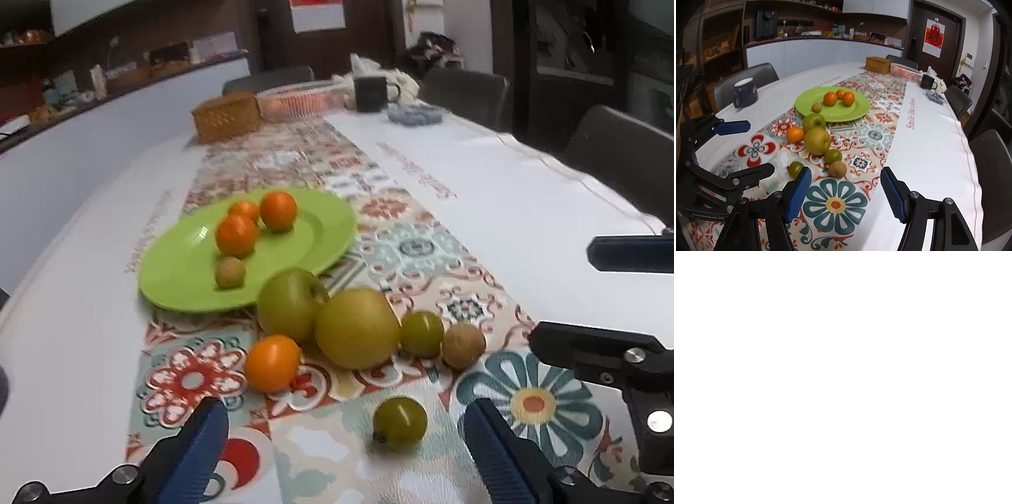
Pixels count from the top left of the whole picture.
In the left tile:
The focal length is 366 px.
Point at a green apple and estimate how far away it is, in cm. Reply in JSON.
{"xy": [291, 303], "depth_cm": 22.6}
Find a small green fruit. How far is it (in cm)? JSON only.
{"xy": [422, 334], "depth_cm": 22.2}
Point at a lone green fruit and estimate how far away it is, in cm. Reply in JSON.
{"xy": [399, 420], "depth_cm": 17.3}
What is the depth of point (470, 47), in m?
1.662
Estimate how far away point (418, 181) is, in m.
0.458
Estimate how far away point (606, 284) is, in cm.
26.6
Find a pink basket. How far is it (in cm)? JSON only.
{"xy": [296, 102], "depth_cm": 84.6}
